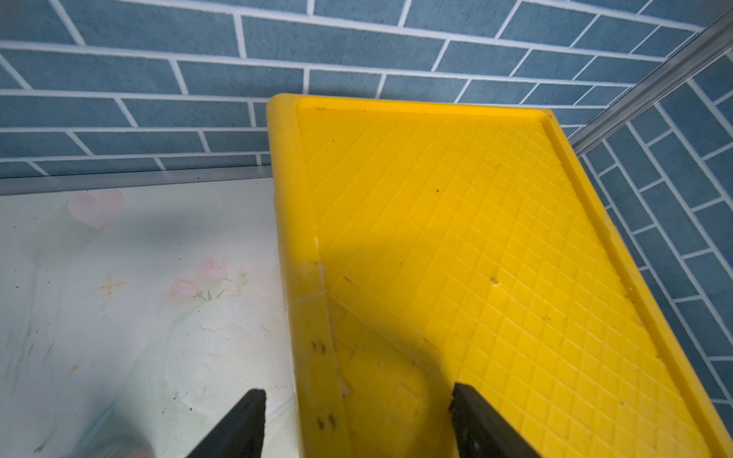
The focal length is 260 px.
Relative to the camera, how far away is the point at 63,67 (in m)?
0.221

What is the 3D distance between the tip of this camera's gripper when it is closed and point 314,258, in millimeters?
49

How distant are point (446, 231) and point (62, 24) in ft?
1.042

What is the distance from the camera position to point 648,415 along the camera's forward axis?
11.6cm

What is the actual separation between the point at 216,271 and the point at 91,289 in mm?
119

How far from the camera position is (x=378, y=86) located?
0.310 m

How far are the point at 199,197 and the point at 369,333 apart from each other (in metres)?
0.328

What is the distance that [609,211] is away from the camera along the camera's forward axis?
1.751 feet

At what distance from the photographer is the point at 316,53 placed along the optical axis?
0.260 meters

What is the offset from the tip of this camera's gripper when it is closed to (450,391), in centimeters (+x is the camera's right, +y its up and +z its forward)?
(3.4, -0.1, 0.1)

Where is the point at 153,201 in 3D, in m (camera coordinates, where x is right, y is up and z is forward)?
(-0.251, 0.050, 0.315)

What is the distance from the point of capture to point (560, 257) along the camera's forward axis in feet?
0.449

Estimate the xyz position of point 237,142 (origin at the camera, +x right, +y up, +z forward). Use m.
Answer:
(-0.161, 0.127, 0.341)

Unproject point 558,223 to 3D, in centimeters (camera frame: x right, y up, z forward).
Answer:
(11.4, 1.2, 14.6)

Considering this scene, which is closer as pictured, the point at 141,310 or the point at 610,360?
the point at 610,360

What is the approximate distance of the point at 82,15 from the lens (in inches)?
7.67

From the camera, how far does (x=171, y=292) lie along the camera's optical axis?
28.6cm

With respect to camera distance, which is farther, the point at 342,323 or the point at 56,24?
the point at 56,24

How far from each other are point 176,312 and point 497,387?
0.311m

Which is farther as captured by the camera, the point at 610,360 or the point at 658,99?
the point at 658,99

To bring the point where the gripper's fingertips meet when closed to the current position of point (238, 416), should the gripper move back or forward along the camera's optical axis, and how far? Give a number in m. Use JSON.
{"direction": "back", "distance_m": 0.019}

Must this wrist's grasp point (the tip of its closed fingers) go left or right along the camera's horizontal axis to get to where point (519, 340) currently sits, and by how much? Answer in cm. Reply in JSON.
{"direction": "right", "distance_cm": 7.1}

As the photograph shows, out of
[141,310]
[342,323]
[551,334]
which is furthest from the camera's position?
[141,310]

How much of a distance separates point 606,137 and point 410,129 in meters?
0.619

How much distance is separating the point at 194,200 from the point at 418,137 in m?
0.305

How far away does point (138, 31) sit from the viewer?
0.694 feet

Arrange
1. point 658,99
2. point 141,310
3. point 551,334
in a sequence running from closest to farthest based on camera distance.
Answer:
1. point 551,334
2. point 141,310
3. point 658,99
